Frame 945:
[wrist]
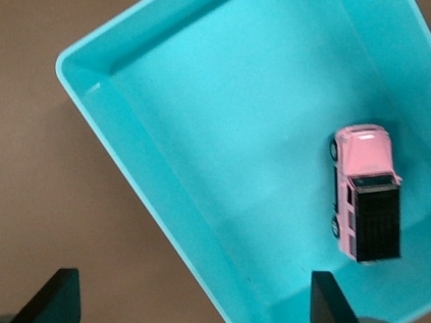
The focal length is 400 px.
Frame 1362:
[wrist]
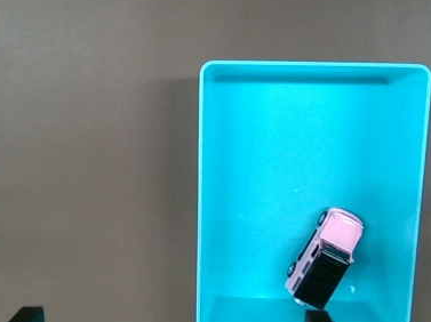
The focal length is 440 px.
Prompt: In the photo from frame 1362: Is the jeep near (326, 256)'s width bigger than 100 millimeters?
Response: no

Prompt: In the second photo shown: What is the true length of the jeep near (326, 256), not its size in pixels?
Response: 128 millimeters

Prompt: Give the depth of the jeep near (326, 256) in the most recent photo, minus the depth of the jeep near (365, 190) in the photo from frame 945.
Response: 201 millimeters

